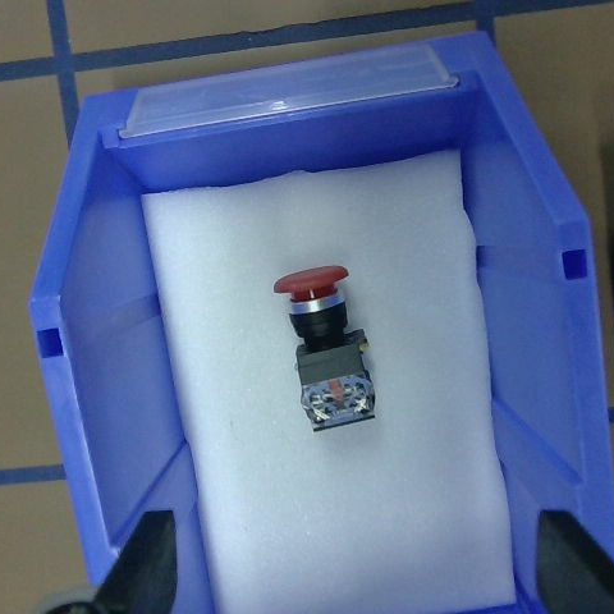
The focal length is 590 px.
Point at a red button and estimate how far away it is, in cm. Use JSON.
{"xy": [310, 284], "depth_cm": 28.4}
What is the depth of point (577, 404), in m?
0.21
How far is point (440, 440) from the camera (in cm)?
32.7
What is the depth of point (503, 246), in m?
0.27
